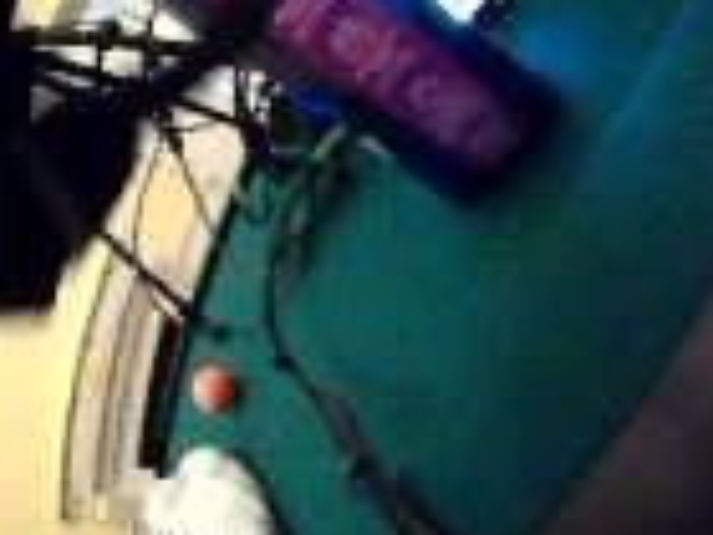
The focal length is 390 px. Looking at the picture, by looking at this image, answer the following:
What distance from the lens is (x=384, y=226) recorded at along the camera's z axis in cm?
28.7

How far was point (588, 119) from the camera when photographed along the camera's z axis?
15.4 centimetres

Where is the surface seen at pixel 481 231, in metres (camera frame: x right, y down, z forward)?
(0.064, -0.019, 0.193)

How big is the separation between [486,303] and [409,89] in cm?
10.7

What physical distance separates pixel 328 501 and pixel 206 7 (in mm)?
295

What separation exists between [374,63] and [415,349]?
147 millimetres

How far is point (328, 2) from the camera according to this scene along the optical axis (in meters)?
0.148

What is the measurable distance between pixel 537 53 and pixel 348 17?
0.126 metres

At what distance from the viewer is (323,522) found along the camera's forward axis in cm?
23.6

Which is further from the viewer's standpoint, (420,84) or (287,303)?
(287,303)

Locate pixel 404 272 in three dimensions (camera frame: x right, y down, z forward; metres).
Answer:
(0.030, 0.003, 0.241)

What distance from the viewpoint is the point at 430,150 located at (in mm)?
189

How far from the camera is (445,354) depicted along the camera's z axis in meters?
0.185

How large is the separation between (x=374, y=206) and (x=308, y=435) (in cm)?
19.2

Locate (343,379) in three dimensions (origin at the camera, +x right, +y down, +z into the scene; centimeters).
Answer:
(-1.0, 7.8, 26.5)

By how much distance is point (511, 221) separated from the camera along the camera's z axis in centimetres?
17.7

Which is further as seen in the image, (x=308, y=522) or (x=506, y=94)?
(x=308, y=522)

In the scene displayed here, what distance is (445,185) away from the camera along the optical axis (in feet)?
0.660

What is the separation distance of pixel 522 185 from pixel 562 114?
0.143ft

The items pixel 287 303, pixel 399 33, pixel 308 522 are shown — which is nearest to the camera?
pixel 399 33

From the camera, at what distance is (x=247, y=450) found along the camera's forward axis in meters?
0.401

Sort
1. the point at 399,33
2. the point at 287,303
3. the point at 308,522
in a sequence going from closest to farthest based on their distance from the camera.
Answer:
the point at 399,33
the point at 308,522
the point at 287,303

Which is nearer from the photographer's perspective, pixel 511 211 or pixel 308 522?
pixel 511 211
